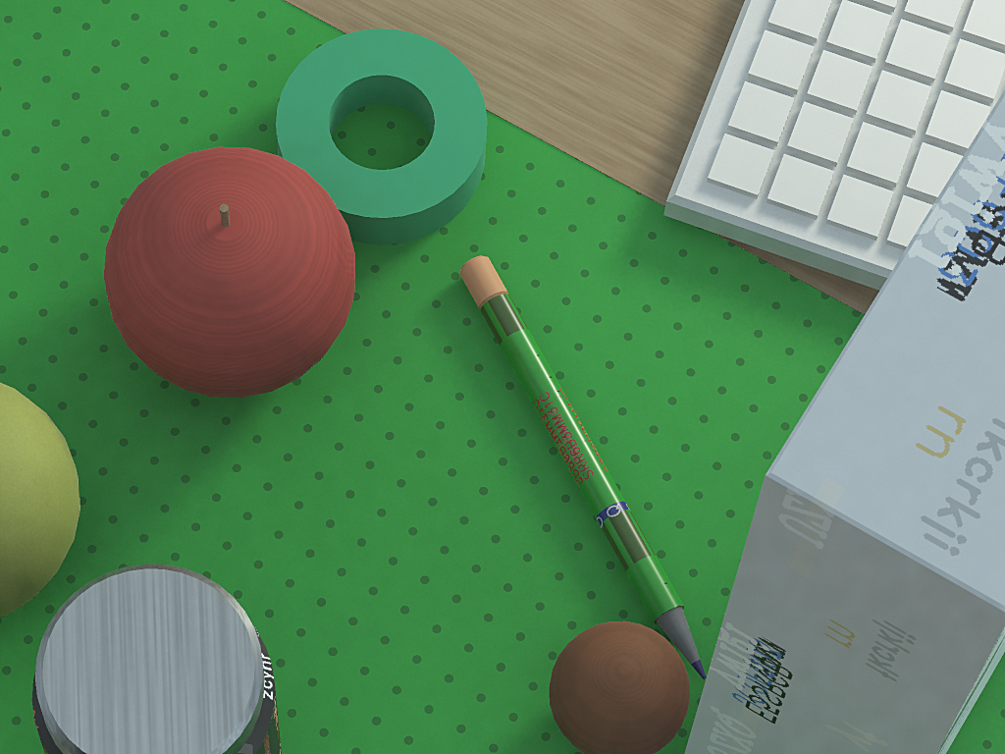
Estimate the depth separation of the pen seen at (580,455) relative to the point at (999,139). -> 27.8 cm
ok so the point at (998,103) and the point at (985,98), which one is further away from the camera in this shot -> the point at (985,98)
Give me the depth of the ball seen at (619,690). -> 94.8 cm
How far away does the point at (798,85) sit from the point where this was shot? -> 104.6 cm
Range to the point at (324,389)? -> 102.1 cm
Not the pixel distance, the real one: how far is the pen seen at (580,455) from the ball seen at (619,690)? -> 8.7 cm
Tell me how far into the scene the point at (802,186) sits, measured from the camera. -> 103.3 cm
